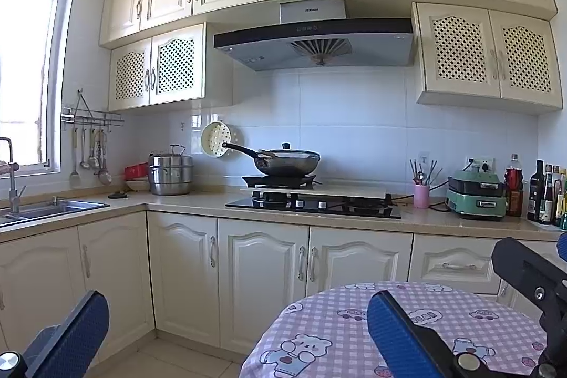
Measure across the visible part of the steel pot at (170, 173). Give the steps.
Real size: about 26.3 cm
Edges: (148, 170), (192, 170)
Size in pixels = 192 - 148 = 44 px
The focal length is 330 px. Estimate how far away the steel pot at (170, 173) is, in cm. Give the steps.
Depth = focal length * real size / size in pixels = 330 * 26.3 / 44 = 197.2 cm
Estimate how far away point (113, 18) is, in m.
1.754
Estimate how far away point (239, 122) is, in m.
1.946
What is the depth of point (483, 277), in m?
0.953
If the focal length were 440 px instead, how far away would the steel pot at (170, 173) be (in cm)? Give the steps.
Depth = focal length * real size / size in pixels = 440 * 26.3 / 44 = 263.0 cm
